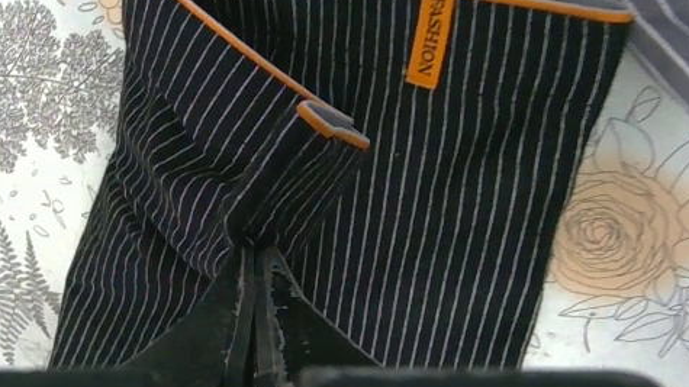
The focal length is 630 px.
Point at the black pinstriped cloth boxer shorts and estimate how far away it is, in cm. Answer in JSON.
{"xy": [367, 81], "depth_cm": 19.8}
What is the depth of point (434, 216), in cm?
20.2
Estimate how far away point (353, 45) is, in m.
0.20
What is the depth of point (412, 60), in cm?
18.7
